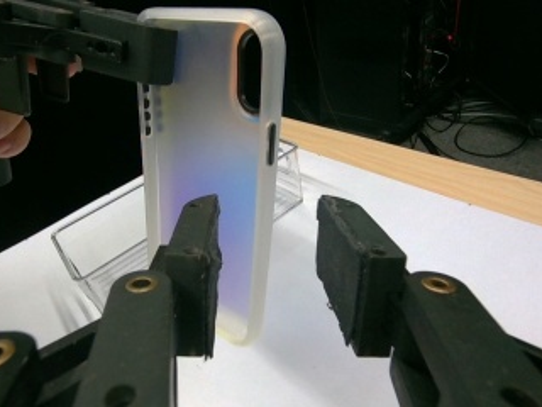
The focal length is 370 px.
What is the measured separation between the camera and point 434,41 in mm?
1727

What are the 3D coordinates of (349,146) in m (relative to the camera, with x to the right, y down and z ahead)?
(0.116, -0.085, 0.560)

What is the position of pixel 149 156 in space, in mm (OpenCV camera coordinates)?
(-60, -23, 177)

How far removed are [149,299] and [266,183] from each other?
0.092m

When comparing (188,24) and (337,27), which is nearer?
(188,24)

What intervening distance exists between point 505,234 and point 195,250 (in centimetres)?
35.5

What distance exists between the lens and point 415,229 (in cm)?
37.1

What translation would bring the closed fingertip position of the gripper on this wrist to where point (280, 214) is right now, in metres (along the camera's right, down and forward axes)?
(0.011, 0.006, 0.312)

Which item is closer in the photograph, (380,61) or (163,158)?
(163,158)

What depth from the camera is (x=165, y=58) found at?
0.466 ft

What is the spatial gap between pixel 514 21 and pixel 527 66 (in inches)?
7.48

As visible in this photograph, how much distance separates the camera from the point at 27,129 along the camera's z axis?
19.4cm

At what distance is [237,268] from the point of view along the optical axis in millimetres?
173

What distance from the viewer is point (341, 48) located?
4.862 ft

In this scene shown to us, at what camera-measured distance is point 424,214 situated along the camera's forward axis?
386 mm

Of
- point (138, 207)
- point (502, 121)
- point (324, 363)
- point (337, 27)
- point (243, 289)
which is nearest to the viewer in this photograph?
point (243, 289)

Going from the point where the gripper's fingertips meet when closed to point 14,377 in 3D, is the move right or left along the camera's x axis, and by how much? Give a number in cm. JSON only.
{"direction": "left", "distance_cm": 3.3}

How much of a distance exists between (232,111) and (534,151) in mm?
1727

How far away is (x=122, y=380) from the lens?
0.044 metres

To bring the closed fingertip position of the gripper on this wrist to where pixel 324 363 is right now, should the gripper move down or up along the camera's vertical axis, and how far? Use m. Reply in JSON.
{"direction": "down", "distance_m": 0.112}

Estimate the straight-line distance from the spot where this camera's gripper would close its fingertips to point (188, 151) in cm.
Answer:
7.0

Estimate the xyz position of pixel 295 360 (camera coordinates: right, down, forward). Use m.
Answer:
(0.018, 0.119, 0.282)

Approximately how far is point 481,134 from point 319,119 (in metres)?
0.710

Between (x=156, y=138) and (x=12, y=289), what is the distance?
0.361 metres

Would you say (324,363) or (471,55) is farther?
(471,55)

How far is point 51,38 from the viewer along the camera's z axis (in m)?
0.135

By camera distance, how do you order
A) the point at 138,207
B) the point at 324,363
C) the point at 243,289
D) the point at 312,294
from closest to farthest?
the point at 243,289 → the point at 324,363 → the point at 312,294 → the point at 138,207
